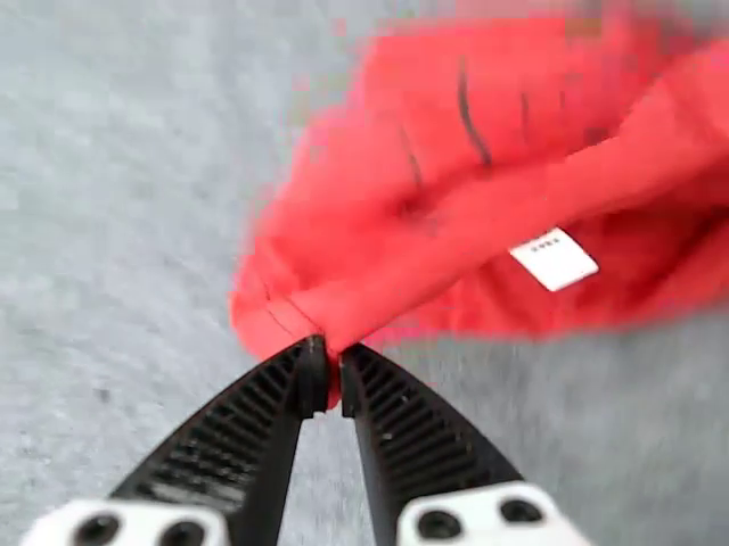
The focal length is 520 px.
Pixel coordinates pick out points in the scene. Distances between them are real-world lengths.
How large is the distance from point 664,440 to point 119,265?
0.27 meters

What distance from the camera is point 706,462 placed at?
21.6 cm

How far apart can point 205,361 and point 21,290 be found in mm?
114

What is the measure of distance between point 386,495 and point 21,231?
28.5cm

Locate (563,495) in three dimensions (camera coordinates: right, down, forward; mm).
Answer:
(93, 100, 228)

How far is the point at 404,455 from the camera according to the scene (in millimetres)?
88

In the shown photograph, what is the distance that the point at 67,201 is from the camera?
282 millimetres

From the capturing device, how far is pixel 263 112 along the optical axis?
25.7 cm

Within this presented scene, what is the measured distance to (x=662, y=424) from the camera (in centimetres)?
22.0

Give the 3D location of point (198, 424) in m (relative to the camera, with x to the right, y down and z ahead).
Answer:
(-0.027, 0.029, 0.094)

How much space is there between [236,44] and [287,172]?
0.229 ft

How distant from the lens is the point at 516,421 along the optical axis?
0.763 feet

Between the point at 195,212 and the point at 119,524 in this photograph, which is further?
the point at 195,212

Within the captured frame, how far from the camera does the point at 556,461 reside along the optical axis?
22.9 cm

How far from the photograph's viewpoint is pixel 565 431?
0.748 feet

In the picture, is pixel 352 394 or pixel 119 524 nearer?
pixel 119 524
